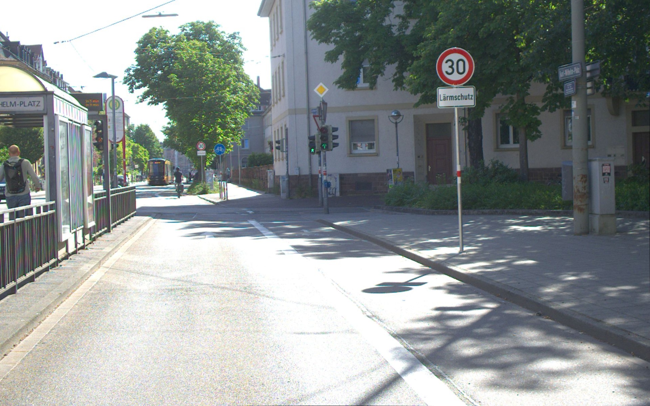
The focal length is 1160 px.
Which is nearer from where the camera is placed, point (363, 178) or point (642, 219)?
point (642, 219)

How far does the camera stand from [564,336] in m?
10.2

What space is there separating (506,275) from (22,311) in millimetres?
6172

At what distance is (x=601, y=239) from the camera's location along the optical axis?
19207 mm

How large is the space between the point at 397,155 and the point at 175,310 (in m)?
40.5

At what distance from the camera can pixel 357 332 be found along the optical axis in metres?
10.4

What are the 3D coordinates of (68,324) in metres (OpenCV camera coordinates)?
(-2.45, 1.21, 11.19)

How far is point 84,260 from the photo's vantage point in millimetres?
18027

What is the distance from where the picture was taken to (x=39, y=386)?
26.4ft

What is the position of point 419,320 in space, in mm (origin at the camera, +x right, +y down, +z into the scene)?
(940, 1177, 11257)

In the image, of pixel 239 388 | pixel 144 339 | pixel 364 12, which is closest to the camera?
pixel 239 388

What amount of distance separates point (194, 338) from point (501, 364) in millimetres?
2805

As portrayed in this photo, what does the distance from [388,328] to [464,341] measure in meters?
0.99

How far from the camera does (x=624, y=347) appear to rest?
31.6ft

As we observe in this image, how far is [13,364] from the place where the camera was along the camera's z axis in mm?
8911

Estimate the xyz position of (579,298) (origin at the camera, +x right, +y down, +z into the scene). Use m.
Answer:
(2.64, 1.02, 11.93)

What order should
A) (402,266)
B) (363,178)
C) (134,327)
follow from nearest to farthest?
(134,327)
(402,266)
(363,178)

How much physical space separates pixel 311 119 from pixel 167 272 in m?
37.1

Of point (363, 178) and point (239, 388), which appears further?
point (363, 178)

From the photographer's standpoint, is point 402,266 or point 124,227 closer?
point 402,266

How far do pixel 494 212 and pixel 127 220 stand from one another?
29.7 feet

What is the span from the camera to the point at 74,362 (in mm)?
9065

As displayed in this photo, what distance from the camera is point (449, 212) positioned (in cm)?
3005
